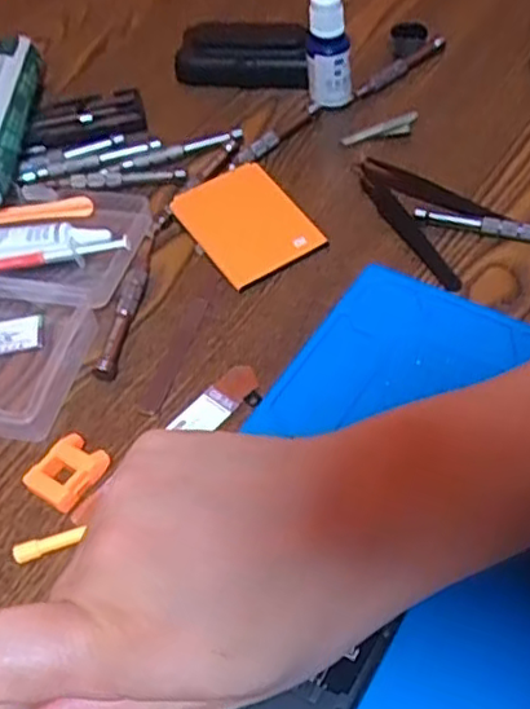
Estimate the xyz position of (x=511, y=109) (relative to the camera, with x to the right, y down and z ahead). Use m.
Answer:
(0.174, -0.171, 0.523)

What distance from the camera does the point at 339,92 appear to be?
533 mm

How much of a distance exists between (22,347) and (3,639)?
25.8 centimetres

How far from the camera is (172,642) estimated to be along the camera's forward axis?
0.636 ft

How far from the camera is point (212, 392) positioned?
39.4 cm

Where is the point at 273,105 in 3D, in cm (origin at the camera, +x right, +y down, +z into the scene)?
(0.9, -17.9, 56.3)

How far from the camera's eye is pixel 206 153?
51.3 centimetres

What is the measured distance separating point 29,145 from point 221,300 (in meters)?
0.20

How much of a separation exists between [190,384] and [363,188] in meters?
0.18

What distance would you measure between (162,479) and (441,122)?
0.38m

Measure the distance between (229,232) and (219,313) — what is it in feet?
0.19

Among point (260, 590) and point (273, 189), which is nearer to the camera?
point (260, 590)

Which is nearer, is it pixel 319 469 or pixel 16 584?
pixel 319 469

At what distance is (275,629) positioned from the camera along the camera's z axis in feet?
0.66

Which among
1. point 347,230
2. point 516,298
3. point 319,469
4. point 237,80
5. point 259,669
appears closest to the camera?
point 259,669

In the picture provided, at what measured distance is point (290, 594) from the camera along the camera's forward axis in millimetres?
204

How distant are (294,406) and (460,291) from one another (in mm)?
123

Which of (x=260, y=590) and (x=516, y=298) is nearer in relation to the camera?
(x=260, y=590)

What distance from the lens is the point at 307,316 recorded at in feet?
1.39

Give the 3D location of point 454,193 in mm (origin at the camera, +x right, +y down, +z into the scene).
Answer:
(119, -100, 463)

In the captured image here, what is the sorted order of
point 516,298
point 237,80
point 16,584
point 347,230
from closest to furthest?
1. point 16,584
2. point 516,298
3. point 347,230
4. point 237,80

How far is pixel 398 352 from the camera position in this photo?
0.40m

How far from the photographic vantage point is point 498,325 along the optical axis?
1.313 feet
